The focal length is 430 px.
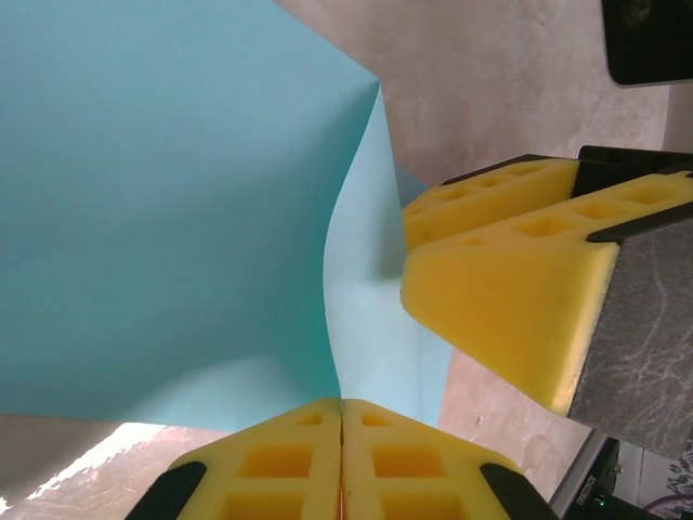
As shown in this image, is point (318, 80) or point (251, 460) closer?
point (251, 460)

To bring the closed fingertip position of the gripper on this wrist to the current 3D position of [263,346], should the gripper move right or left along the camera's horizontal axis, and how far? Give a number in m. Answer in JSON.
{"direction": "left", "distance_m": 0.022}

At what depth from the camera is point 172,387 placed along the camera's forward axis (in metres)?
0.102

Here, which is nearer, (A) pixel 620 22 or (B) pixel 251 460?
(B) pixel 251 460

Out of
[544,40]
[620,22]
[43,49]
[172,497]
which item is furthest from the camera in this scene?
[544,40]

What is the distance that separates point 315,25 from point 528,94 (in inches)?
5.68

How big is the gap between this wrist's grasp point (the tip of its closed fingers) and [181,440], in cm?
4.3

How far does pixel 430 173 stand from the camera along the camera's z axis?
6.48 inches

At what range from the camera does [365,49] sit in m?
0.132

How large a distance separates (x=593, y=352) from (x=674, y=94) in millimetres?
622

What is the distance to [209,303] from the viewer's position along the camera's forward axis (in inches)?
4.17

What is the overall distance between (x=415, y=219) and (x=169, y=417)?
81 mm

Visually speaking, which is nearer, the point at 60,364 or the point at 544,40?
the point at 60,364

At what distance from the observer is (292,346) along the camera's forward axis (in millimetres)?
127

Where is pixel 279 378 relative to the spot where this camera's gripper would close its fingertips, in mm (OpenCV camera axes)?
(-18, -1, 31)

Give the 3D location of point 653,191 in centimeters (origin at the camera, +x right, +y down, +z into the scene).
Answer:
(6.5, -1.5, 8.7)

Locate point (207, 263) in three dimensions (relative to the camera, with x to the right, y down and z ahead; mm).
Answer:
(-32, 0, 104)

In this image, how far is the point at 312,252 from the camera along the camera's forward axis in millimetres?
127

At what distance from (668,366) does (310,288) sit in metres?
0.087

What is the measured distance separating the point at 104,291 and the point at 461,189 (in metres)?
0.097

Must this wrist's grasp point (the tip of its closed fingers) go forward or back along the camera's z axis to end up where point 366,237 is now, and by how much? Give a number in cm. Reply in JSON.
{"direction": "forward", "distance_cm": 2.2}

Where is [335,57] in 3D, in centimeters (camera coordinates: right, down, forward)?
(-0.1, -6.0, 12.3)

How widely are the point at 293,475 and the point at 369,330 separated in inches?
2.27

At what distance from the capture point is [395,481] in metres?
0.059

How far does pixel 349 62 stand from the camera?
127mm

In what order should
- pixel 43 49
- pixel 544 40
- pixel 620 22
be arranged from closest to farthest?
1. pixel 43 49
2. pixel 620 22
3. pixel 544 40

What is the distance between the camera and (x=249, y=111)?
10.6 cm
